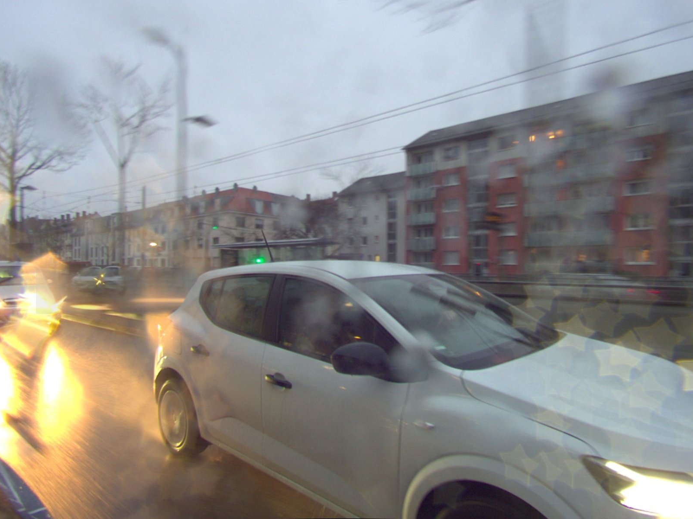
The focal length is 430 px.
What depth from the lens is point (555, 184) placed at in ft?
123

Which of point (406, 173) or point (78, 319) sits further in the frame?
point (406, 173)

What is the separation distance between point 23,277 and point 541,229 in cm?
3862

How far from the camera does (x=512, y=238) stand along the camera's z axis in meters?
39.7

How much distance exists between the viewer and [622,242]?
33994 millimetres

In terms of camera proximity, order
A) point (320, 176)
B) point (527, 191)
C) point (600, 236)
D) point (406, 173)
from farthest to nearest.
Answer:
point (406, 173), point (527, 191), point (600, 236), point (320, 176)

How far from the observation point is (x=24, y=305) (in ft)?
35.0

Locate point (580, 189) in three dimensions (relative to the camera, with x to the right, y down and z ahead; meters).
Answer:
(20.05, -5.82, 37.05)

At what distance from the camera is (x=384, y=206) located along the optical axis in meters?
56.0

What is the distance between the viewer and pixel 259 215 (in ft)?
228

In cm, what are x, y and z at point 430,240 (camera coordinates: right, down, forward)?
(875, -192, 4483)

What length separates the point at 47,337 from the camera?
29.2ft

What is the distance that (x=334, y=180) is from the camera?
21.4 metres

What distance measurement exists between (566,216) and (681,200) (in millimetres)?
14001

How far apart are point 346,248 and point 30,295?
50486mm

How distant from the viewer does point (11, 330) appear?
1037cm

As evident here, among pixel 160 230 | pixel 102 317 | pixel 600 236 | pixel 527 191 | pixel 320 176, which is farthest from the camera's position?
pixel 160 230

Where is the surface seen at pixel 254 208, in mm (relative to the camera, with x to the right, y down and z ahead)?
(-14607, -7994, 68940)

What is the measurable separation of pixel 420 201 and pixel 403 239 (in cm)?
795

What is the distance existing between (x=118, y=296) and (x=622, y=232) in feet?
118

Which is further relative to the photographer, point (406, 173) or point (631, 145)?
point (406, 173)

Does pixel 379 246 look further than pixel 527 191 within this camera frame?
Yes

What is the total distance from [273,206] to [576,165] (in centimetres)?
4715
